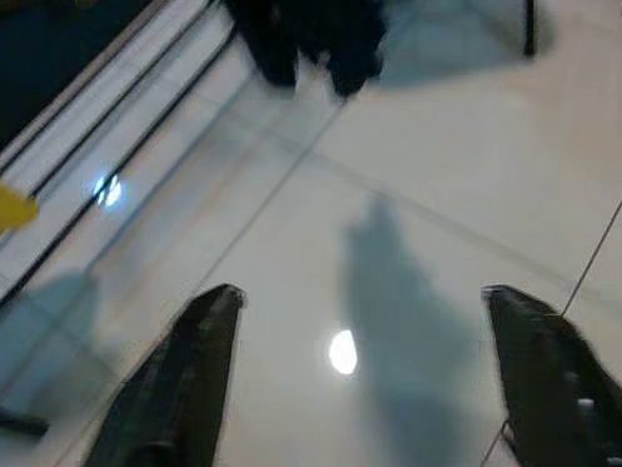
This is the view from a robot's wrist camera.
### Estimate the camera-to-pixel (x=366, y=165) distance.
~943 mm

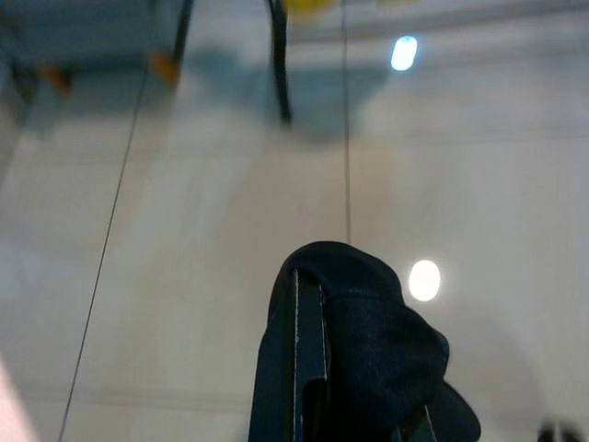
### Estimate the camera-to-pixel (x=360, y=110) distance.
~848 mm

